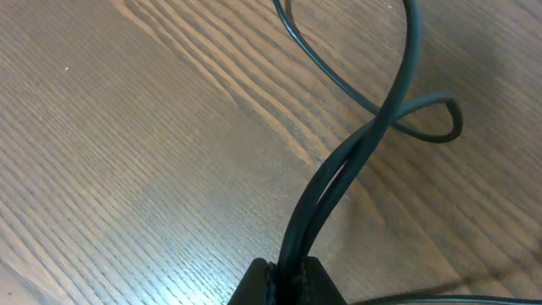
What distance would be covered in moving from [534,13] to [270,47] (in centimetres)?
20.1

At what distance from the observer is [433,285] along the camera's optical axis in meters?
0.226

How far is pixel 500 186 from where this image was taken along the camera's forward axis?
23.5cm

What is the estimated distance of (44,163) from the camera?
0.873 feet

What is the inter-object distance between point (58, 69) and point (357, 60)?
0.757ft

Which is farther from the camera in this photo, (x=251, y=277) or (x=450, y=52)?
(x=450, y=52)

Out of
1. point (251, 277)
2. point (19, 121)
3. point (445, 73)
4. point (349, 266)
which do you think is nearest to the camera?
point (251, 277)

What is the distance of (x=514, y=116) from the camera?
0.243 metres

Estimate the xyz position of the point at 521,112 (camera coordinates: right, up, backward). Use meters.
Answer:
(0.179, 0.028, -0.243)

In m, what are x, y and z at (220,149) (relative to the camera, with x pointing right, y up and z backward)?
(-0.036, 0.002, -0.256)

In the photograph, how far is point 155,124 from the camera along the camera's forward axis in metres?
0.264

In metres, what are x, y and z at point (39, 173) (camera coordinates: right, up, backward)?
(-0.170, -0.016, -0.265)

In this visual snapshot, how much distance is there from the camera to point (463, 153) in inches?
9.49

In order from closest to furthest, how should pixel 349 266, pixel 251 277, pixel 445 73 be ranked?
pixel 251 277 → pixel 349 266 → pixel 445 73

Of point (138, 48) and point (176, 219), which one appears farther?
point (138, 48)

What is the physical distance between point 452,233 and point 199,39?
0.756 feet

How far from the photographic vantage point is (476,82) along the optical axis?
25.0cm

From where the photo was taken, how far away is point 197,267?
0.241m

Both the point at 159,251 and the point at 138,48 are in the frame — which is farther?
the point at 138,48

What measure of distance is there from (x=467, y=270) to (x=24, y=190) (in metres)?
0.316

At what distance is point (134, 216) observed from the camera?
9.93 inches

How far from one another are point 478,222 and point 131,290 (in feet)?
0.787

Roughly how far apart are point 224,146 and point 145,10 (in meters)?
0.130
